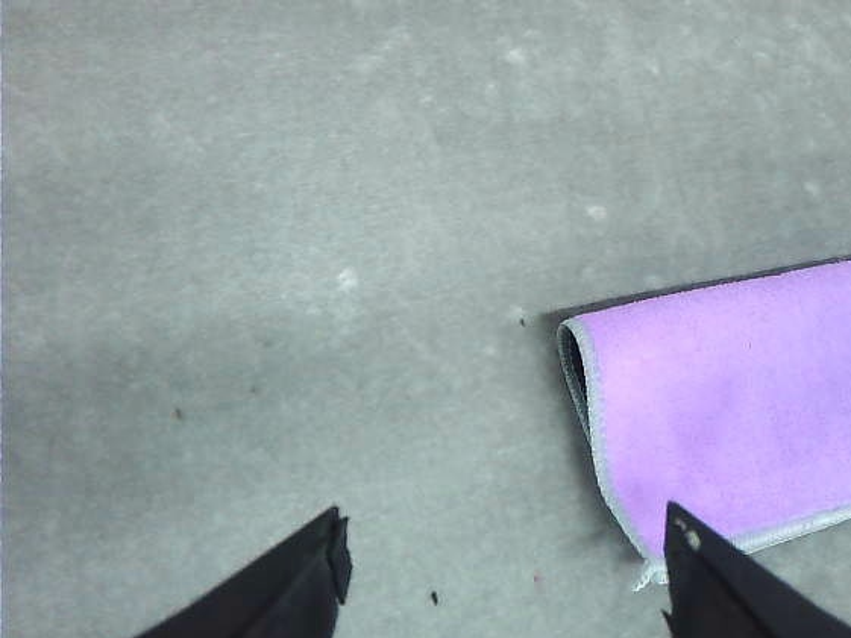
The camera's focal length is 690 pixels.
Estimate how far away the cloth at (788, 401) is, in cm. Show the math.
Actual size ≈ 12.1 cm
Edges: (759, 277), (818, 528)
Size in pixels = √((818 − 759)² + (528 − 277)²) = 258 px
Distance from the camera = focal length × actual size ÷ size in pixels = 690 × 12.1 ÷ 258 = 32.4 cm
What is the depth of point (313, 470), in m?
0.282
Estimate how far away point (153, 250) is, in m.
0.287
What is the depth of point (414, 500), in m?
0.289
